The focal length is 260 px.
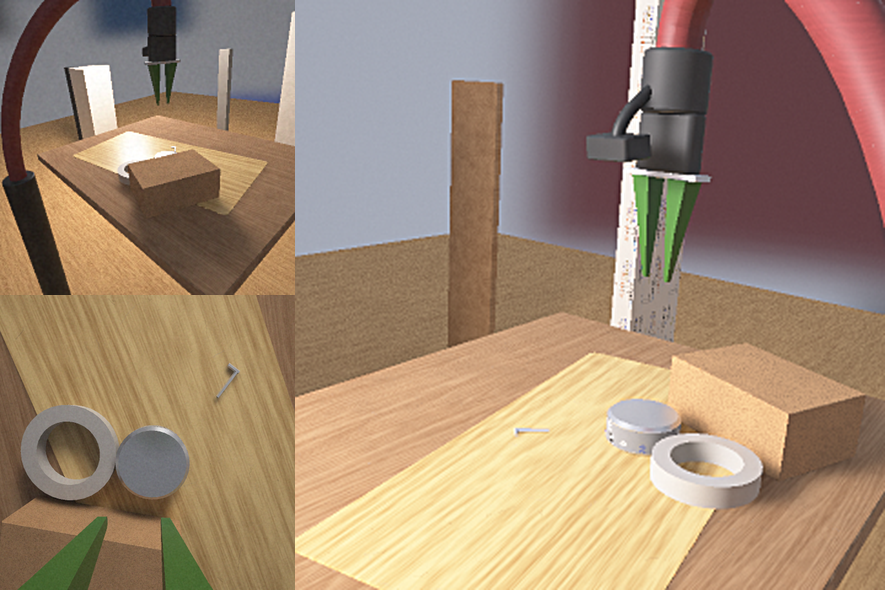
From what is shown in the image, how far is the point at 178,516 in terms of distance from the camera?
0.331 meters

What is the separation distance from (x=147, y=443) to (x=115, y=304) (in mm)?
170

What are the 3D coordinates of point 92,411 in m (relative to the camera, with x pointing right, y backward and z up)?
(-0.065, -0.304, 0.037)

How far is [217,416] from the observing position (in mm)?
312

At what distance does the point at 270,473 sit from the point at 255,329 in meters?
0.173

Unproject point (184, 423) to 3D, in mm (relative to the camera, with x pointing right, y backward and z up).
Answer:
(46, -315, 23)

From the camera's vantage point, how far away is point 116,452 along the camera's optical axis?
0.304 metres

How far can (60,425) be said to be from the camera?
0.325 meters

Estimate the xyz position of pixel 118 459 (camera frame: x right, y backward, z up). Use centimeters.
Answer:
(-3.2, -29.0, -1.9)

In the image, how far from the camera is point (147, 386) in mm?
312

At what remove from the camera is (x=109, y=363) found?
1.022 feet

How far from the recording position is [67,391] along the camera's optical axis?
0.319 m

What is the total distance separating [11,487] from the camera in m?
0.341

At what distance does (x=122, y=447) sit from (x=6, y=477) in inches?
6.72

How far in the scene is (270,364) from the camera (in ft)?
0.986

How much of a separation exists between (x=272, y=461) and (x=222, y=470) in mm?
62
